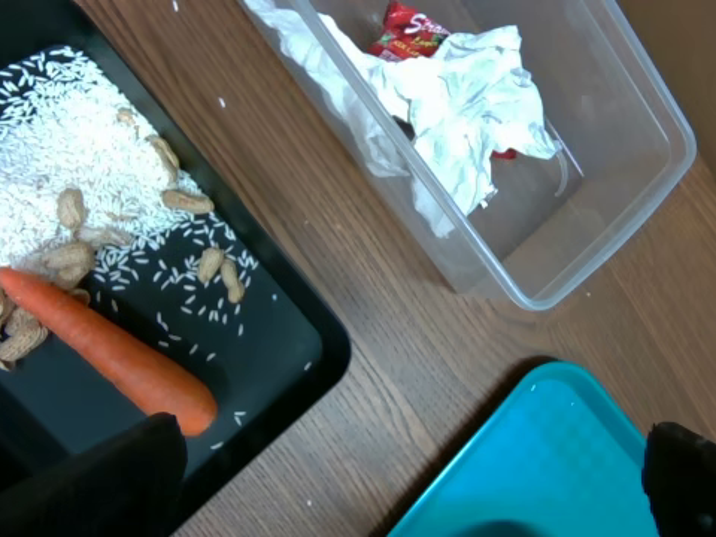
How far must you still advance to be level with the carrot near [148, 378]? Measure in m. Roughly is fine.
0.14
is the black tray near [21, 418] more right than the gripper fingers
Reply YES or NO.
NO
lateral delta fingertips to the carrot near [148, 378]
Measure in m. Roughly is fine.
left 0.15
